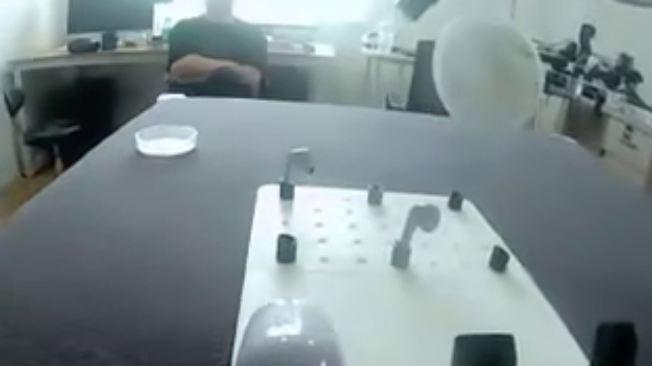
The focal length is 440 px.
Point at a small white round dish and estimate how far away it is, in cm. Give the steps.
Position in the image: (164, 139)
Opposite edges: (136, 142), (195, 142)
Span in pixels = 195 − 136 = 59 px
Real span ≈ 5.8 cm
Depth = focal length × real span / span in pixels = 440 × 5.8 / 59 = 43.3 cm
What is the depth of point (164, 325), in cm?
18.5
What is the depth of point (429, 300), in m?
0.201
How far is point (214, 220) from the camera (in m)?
0.278
